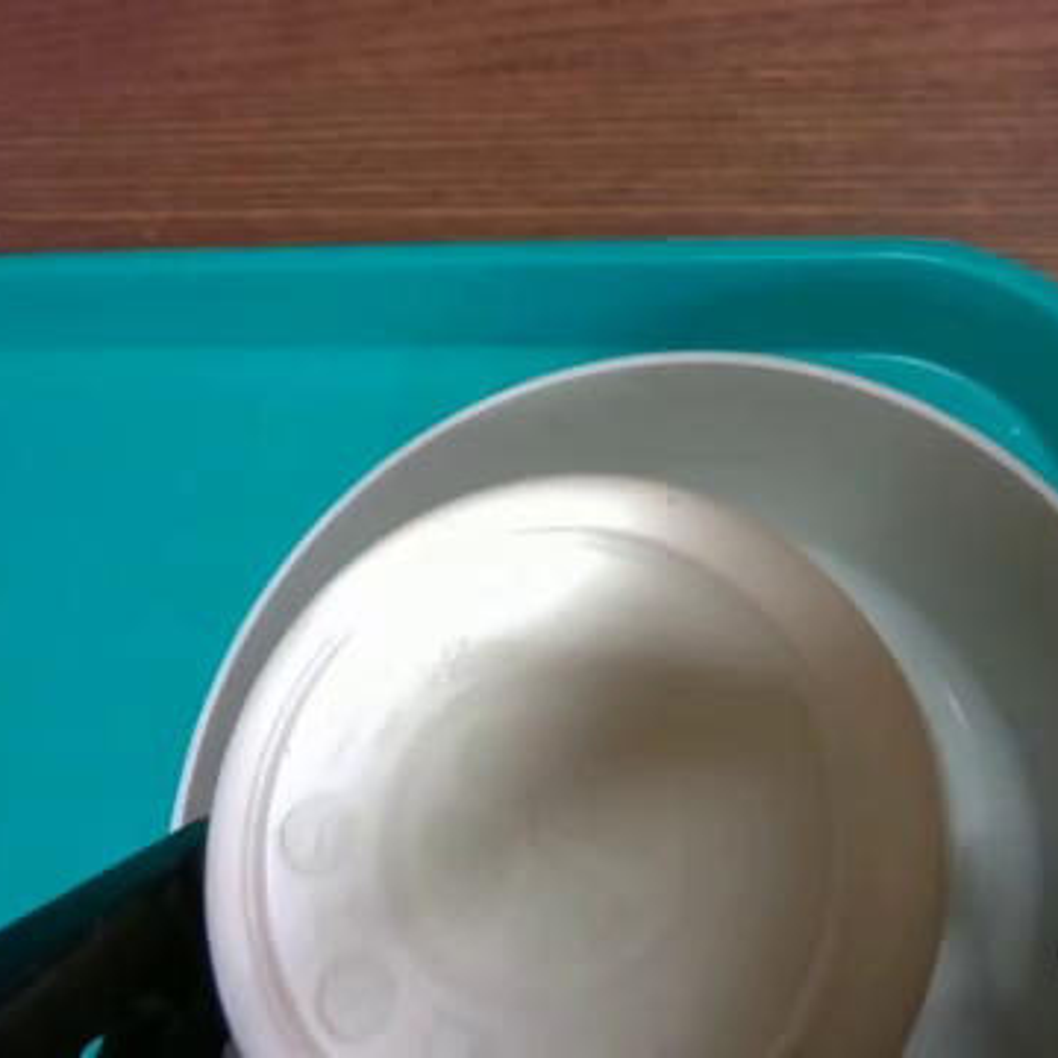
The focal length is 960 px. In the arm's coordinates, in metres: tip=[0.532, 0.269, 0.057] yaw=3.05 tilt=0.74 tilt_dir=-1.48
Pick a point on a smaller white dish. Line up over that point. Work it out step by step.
Smaller white dish: at (580, 827)
Spot straight below the gripper: (656, 874)
Gap right in the image ≈ -0.002 m
Gap up in the image ≈ 0.005 m
Image right, in the arm's axes = (cos(yaw), sin(yaw)) = (cos(3.05), sin(3.05)) = (-0.996, 0.091)
Image up, in the arm's axes = (-sin(yaw), cos(yaw)) = (-0.091, -0.996)
Move = gap right × image right + gap up × image up = -0.002 × (-0.996, 0.091) + 0.005 × (-0.091, -0.996) = (0.002, -0.005) m
Goal = tip + move = (0.532, 0.269) + (0.002, -0.005) = (0.534, 0.264) m
Length of the move = √(0.002² + (-0.005)²) = 0.005 m
Already lined up (within 0.02 m)? 0.005 < 0.02, so yes
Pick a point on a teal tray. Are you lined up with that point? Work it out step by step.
Teal tray: at (51, 439)
Spot straight below the gripper: (656, 874)
Gap right in the image ≈ -0.138 m
Gap up in the image ≈ 0.079 m
Image right, in the arm's axes = (cos(yaw), sin(yaw)) = (cos(3.05), sin(3.05)) = (-0.996, 0.091)
Image up, in the arm's axes = (-sin(yaw), cos(yaw)) = (-0.091, -0.996)
Move = gap right × image right + gap up × image up = -0.138 × (-0.996, 0.091) + 0.079 × (-0.091, -0.996) = (0.130, -0.091) m
Goal = tip + move = (0.532, 0.269) + (0.130, -0.091) = (0.662, 0.178) m
Length of the move = √(0.130² + (-0.091)²) = 0.159 m
Lined up (within 0.02 m)? 0.159 ≥ 0.02, so no
